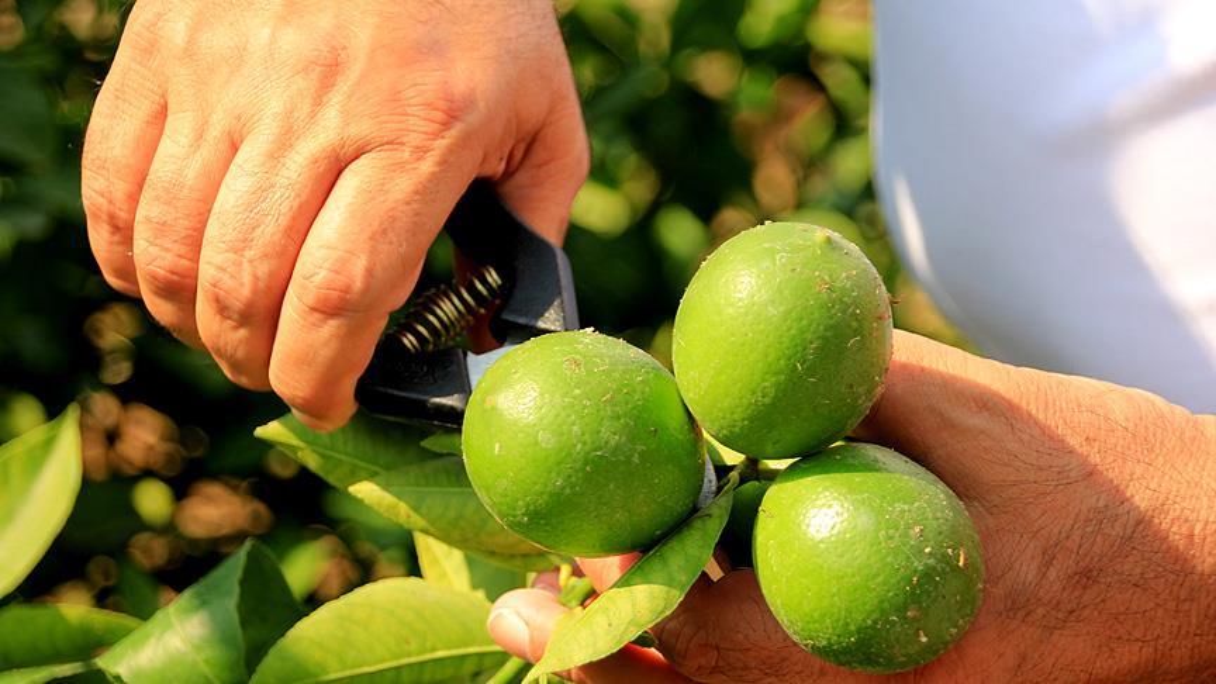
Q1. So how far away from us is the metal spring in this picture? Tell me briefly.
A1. 22.7 inches, roughly.

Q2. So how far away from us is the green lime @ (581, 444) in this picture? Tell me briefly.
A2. 19.1 inches, roughly.

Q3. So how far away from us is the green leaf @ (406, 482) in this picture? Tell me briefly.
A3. 22.8 inches, roughly.

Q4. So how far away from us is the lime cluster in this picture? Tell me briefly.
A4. 19.3 inches, roughly.

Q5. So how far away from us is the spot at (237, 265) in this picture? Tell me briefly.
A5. 21.8 inches, roughly.

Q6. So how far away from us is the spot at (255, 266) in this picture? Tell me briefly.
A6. 21.8 inches, roughly.

